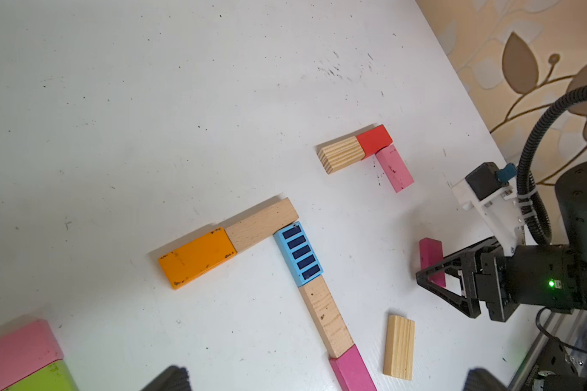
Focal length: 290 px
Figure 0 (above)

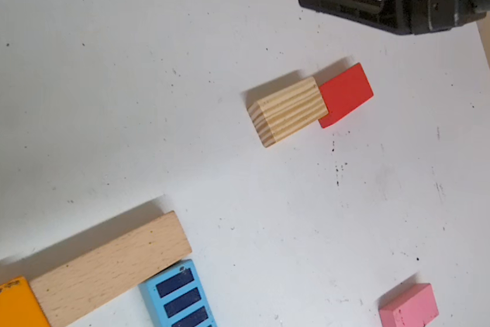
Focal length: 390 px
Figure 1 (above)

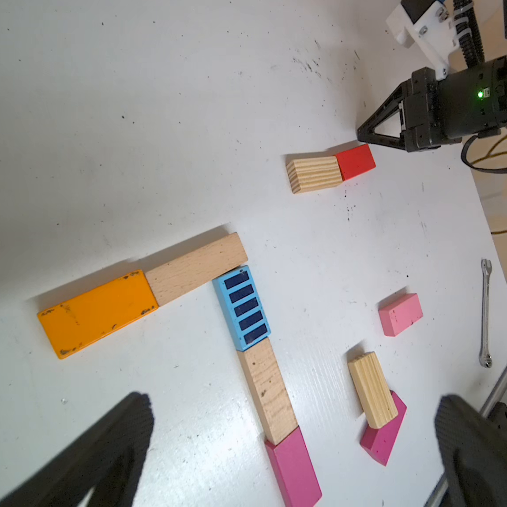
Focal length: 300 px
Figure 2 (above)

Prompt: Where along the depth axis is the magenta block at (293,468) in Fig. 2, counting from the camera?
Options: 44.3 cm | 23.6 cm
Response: 23.6 cm

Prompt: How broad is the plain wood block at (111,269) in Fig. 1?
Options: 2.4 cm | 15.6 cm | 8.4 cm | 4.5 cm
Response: 2.4 cm

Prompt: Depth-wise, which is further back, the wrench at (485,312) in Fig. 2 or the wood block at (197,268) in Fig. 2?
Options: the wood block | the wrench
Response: the wrench

